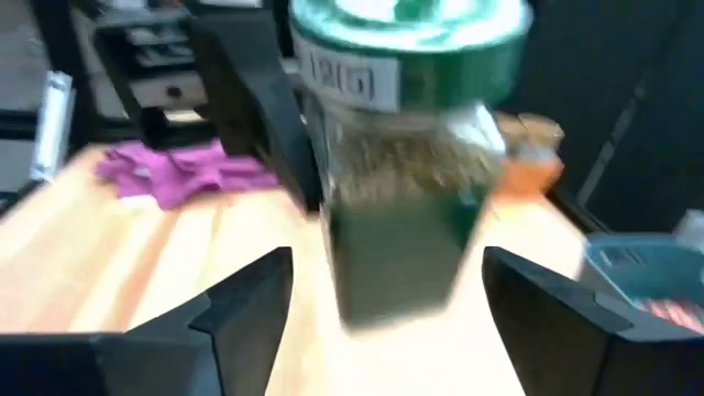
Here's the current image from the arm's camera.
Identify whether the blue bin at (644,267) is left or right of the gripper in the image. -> Right
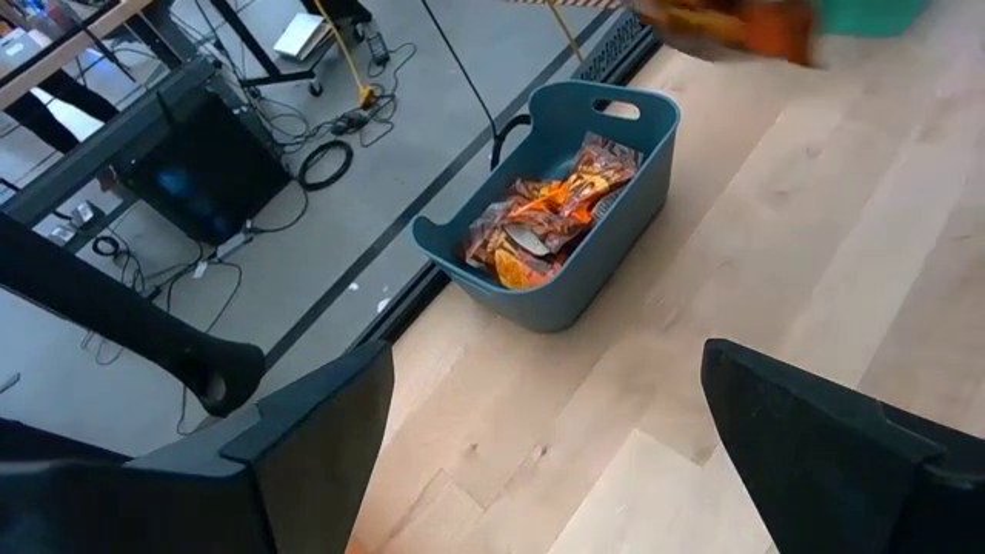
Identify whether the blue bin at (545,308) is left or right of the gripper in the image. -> Right
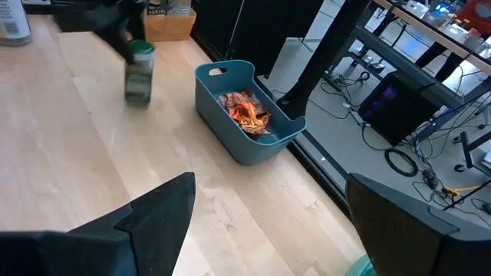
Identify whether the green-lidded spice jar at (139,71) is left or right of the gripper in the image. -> Left
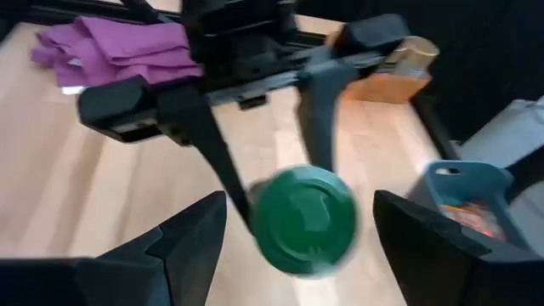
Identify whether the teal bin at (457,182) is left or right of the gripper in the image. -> Right
